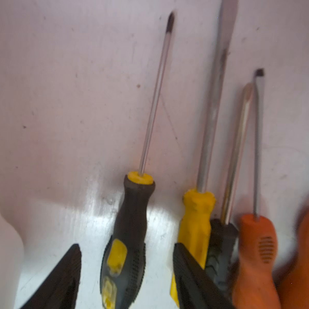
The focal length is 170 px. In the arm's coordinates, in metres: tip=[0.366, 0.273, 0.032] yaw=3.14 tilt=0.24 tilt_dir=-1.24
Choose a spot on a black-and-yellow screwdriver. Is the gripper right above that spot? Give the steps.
Black-and-yellow screwdriver: at (129, 234)
Going straight down, the gripper lands at: (132, 252)
Error right in the image ≈ -0.001 m
Error up in the image ≈ 0.011 m
Image right, in the arm's axes = (cos(yaw), sin(yaw)) = (cos(3.14), sin(3.14)) = (-1.000, 0.002)
Image up, in the arm's axes = (-sin(yaw), cos(yaw)) = (-0.002, -1.000)
Move = error right × image right + error up × image up = -0.001 × (-1.000, 0.002) + 0.011 × (-0.002, -1.000) = (0.001, -0.011) m
New position = tip + move = (0.366, 0.273) + (0.001, -0.011) = (0.367, 0.262) m
Length of the move = √(0.001² + (-0.011)²) = 0.011 m
Lined up (within 0.02 m)? 0.011 < 0.02, so yes
